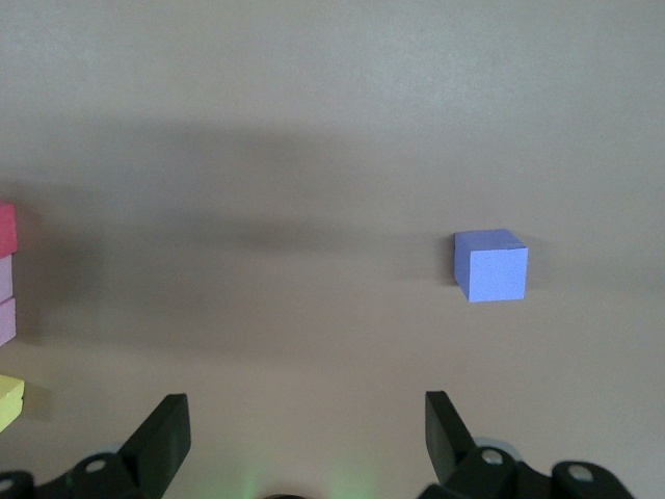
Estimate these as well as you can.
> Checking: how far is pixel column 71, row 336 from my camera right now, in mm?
529 millimetres.
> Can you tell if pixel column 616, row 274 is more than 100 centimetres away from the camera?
No.
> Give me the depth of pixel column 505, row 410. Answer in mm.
547 millimetres.
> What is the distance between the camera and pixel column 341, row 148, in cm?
43.6 centimetres.
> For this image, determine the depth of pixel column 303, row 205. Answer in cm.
45.9 centimetres.
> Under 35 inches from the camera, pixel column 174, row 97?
Yes.
